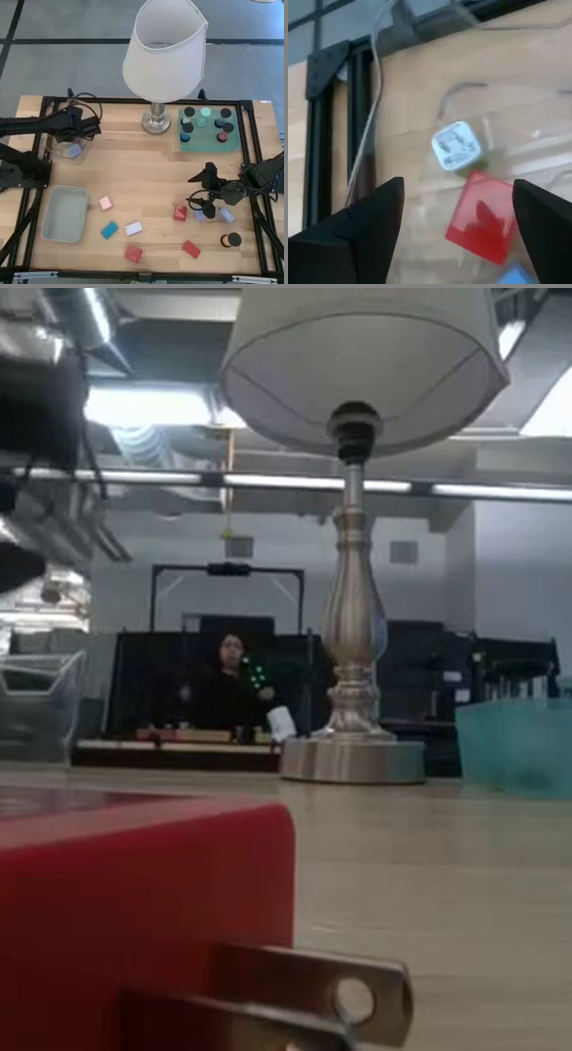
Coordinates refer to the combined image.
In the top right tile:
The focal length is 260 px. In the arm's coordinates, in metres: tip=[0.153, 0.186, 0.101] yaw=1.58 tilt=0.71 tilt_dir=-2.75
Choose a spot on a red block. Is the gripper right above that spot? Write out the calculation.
Red block: pixel (484, 218)
Where the gripper would land: (484, 203)
Offset right in the picture ≈ -0.001 m
Offset up in the picture ≈ -0.011 m
Picture right, in the arm's axes = (cos(yaw), sin(yaw)) = (cos(1.58), sin(1.58)) = (-0.009, 1.000)
Picture up, in the arm's axes = (-sin(yaw), cos(yaw)) = (-1.000, -0.009)
Move = offset right × picture right + offset up × picture up = -0.001 × (-0.009, 1.000) + (-0.011) × (-1.000, -0.009) = (0.011, -0.001) m
New position = tip + move = (0.153, 0.186) + (0.011, -0.001) = (0.164, 0.185) m
Distance to move = √(0.011² + (-0.001)²) = 0.011 m
Lined up (within 0.02 m)? 0.011 < 0.02, so yes
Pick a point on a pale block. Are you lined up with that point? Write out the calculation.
Pale block: pixel (454, 148)
Where the gripper would land: (484, 203)
Offset right in the picture ≈ -0.018 m
Offset up in the picture ≈ 0.040 m
Picture right, in the arm's axes = (cos(yaw), sin(yaw)) = (cos(1.58), sin(1.58)) = (-0.009, 1.000)
Picture up, in the arm's axes = (-sin(yaw), cos(yaw)) = (-1.000, -0.009)
Move = offset right × picture right + offset up × picture up = -0.018 × (-0.009, 1.000) + 0.040 × (-1.000, -0.009) = (-0.040, -0.018) m
New position = tip + move = (0.153, 0.186) + (-0.040, -0.018) = (0.113, 0.168) m
Distance to move = √((-0.040)² + (-0.018)²) = 0.044 m
Lined up (within 0.02 m)? 0.044 ≥ 0.02, so no
